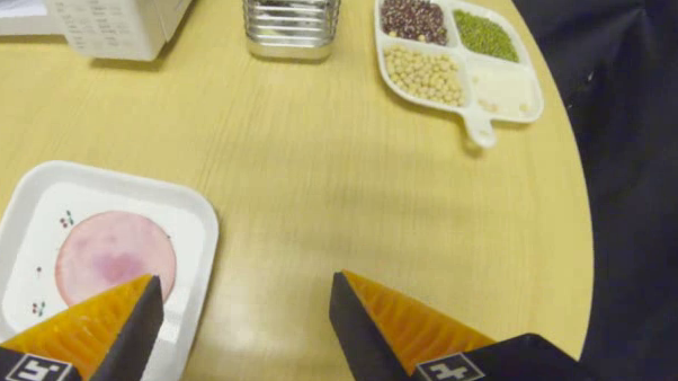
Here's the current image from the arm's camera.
Query: Depth of the spot at pixel <48, 53> from the viewer?
Result: 25.0 cm
Query: Kindly provide the distance between the table seen at <300, 178> and the plate seen at <21, 239>.
Result: 20.7 cm
Query: Is the distance from the camera to the table seen at <300, 178> smaller than the distance from the camera to the spot at pixel <154, 267>?
Result: no
